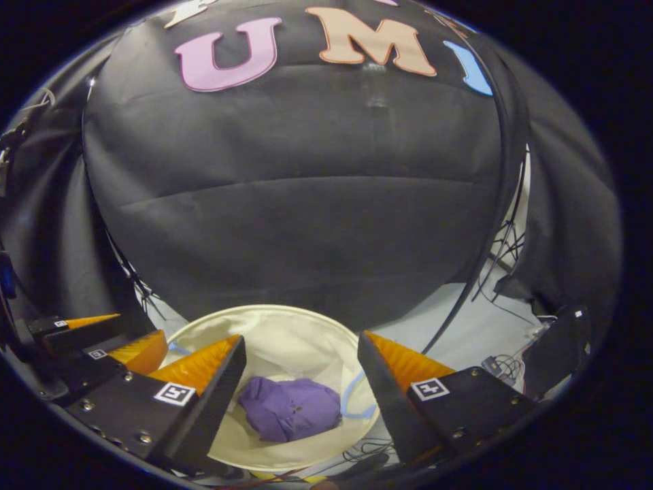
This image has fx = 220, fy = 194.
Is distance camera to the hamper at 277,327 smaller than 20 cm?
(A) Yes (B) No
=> B
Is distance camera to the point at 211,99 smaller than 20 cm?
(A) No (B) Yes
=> A
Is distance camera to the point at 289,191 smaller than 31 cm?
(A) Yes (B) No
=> B
